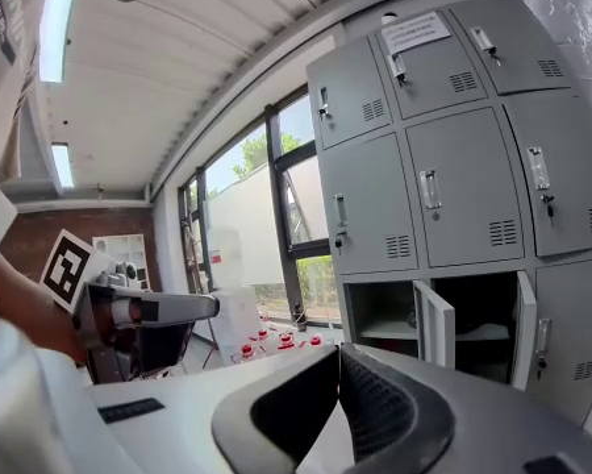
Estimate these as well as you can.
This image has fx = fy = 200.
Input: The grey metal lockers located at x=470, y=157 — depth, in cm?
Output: approx. 37.7 centimetres
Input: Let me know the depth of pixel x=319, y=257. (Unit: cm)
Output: approx. 166.2 centimetres
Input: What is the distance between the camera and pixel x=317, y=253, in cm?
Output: approx. 164.3 centimetres
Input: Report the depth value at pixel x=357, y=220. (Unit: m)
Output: approx. 0.613 metres
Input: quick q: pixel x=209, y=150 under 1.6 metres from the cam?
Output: no
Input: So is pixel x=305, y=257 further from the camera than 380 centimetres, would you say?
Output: no
